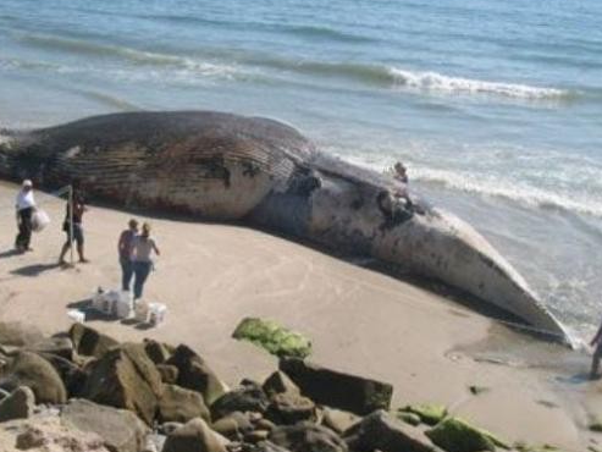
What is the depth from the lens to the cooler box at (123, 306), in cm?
1458.6
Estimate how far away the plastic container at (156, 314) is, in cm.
1450.0
